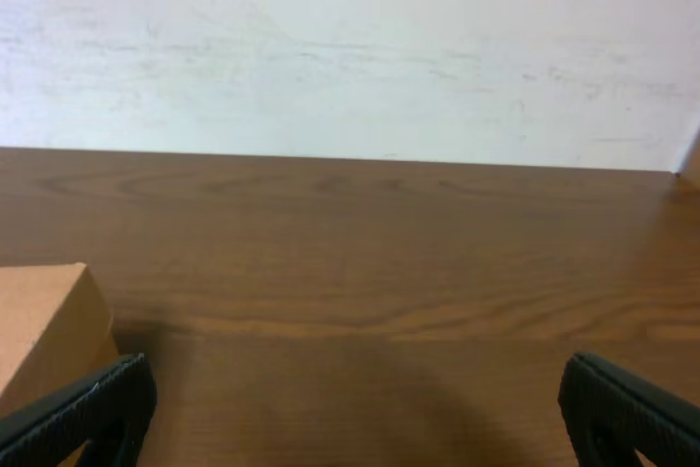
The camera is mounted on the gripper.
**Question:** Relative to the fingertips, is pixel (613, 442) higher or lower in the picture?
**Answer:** lower

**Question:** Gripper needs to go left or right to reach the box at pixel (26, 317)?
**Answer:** left

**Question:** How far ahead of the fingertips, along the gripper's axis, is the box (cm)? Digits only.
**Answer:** 9

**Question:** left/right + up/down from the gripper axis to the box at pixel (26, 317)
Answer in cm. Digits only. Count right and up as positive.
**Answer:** -16, -5

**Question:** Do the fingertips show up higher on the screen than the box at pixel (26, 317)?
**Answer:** no

